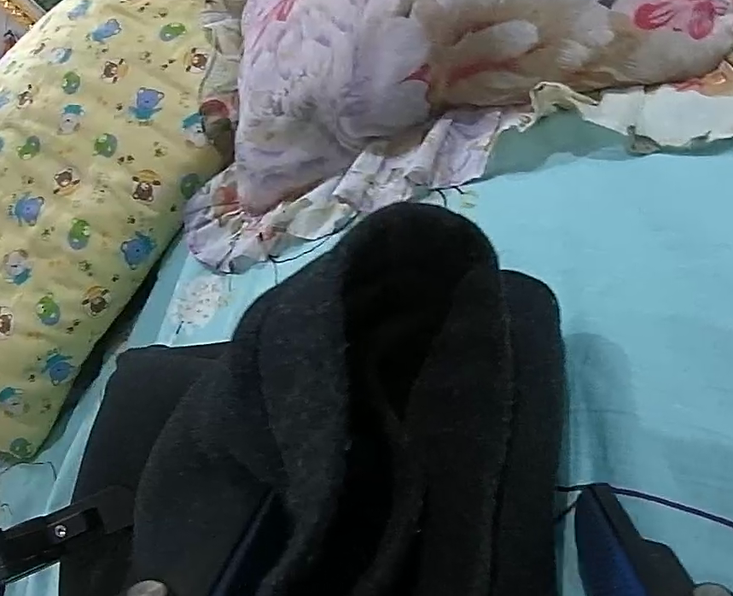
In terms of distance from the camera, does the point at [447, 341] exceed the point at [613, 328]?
no
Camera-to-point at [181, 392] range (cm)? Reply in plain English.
The point at [181, 392] sits about 20.1 centimeters away.
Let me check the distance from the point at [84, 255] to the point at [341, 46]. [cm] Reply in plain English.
Roughly 29.9 centimeters in a straight line.
